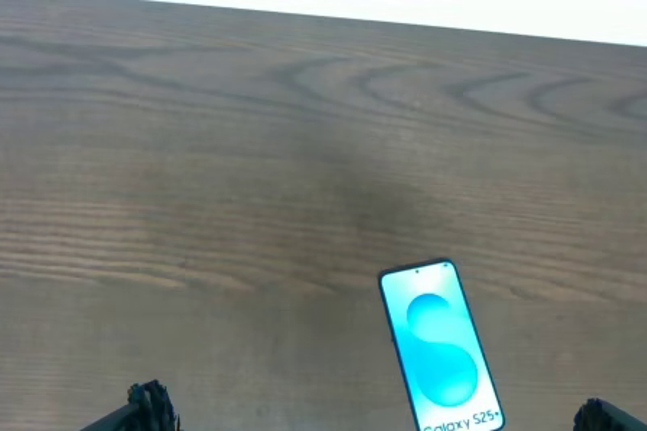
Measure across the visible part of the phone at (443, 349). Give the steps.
Real span ≈ 7.4 cm
Edges: (400, 362), (478, 340)
Apparent span = √((478 − 400)² + (362 − 340)²) = 81 px
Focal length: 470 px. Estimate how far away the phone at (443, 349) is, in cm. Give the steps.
Distance = focal length × real span ÷ apparent span = 470 × 7.4 ÷ 81 = 42.9 cm
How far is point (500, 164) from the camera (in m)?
0.513
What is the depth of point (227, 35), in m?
0.546
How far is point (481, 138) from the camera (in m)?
0.524
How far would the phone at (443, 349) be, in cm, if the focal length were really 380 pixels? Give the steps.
Distance = focal length × real span ÷ apparent span = 380 × 7.4 ÷ 81 = 34.7 cm
